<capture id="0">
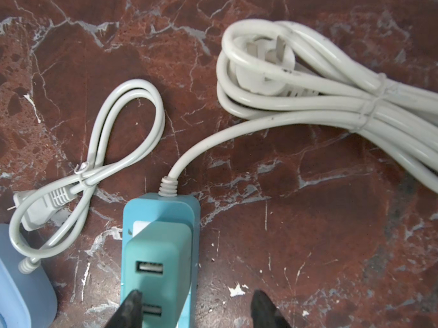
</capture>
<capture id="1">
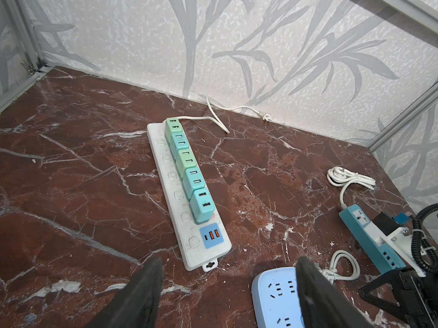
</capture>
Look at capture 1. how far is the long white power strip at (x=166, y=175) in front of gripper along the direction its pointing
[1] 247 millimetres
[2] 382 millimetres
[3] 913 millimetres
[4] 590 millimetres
1
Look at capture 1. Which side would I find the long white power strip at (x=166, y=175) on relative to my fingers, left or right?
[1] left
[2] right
1
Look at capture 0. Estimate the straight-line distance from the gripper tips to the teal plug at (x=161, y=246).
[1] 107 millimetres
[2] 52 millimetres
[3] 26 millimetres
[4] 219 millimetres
3
